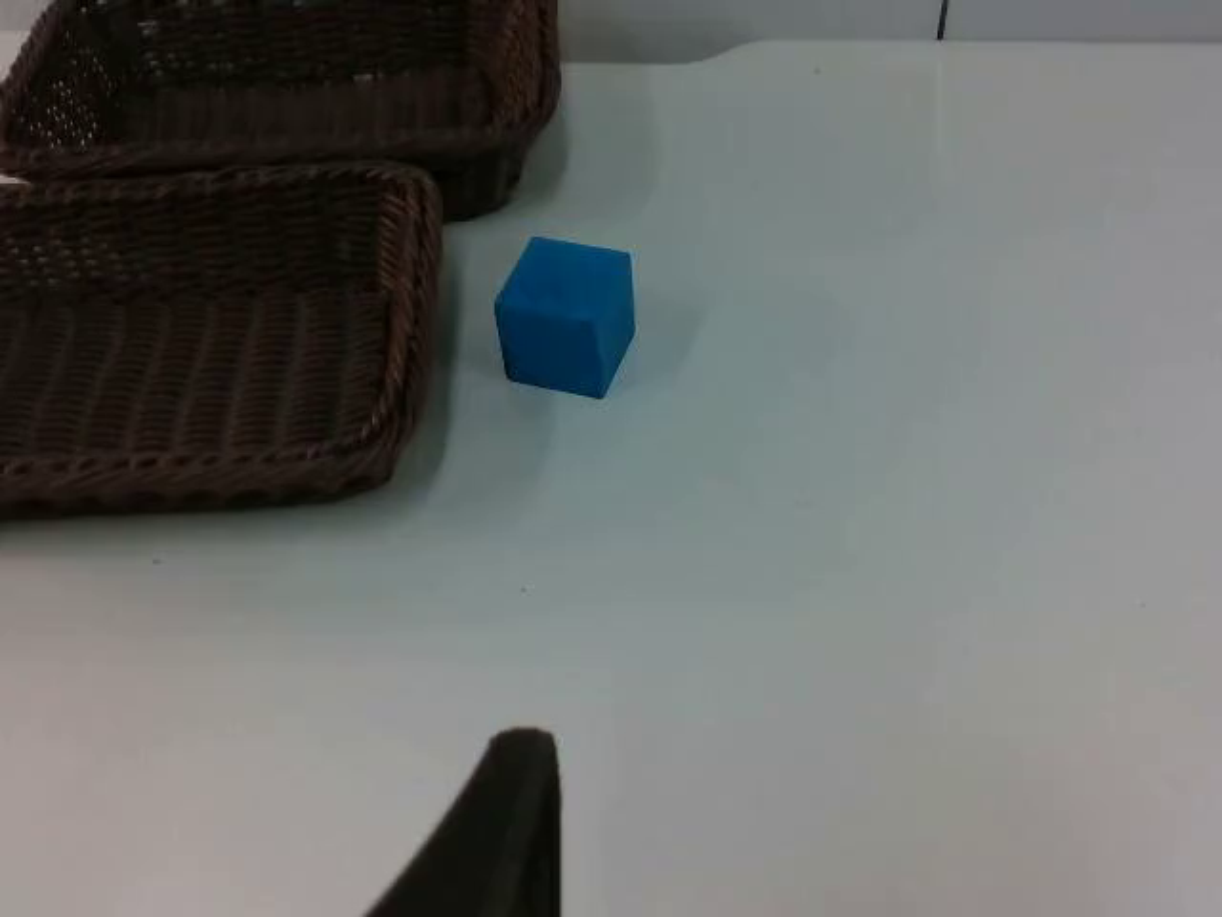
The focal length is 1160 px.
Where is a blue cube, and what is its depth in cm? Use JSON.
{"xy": [566, 323], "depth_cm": 50.9}
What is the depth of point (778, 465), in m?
0.507
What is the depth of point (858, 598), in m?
0.460
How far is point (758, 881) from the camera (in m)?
0.390
